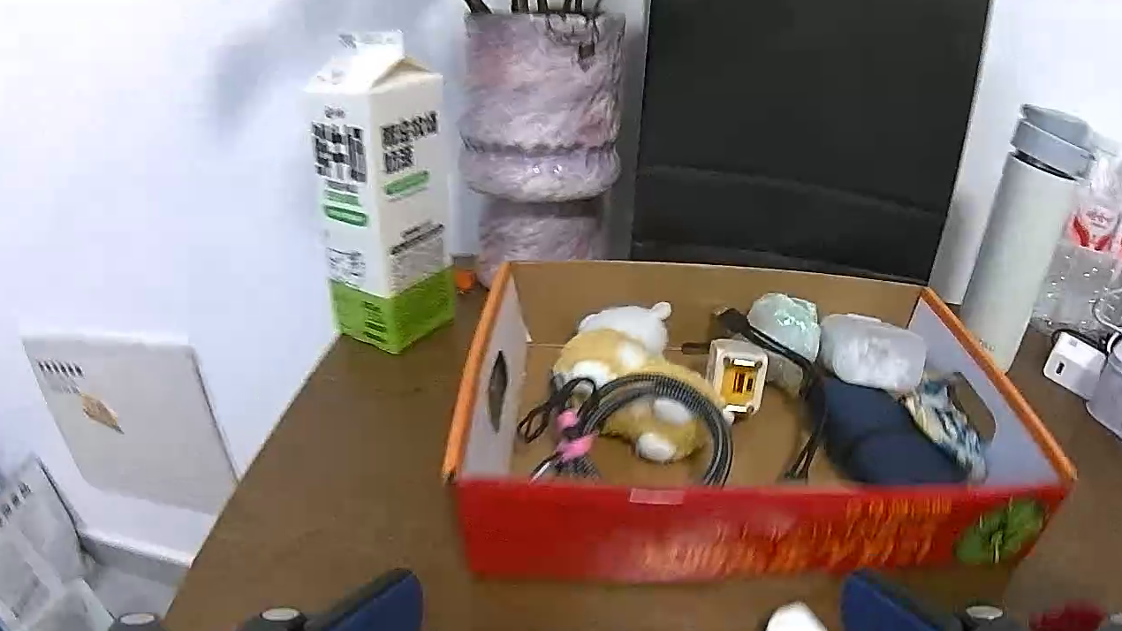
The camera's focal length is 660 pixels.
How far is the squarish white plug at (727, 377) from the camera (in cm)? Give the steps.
Physical size ≈ 3.8 cm
Endpoints: (706, 376), (765, 381)
Size in the image = √((765 − 706)² + (381 − 376)²) = 59 px
Depth = focal length × physical size ÷ size in the image = 660 × 3.8 ÷ 59 = 42.5 cm
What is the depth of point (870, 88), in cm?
43.1
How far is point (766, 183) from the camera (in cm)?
48.4
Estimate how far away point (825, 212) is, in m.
0.493
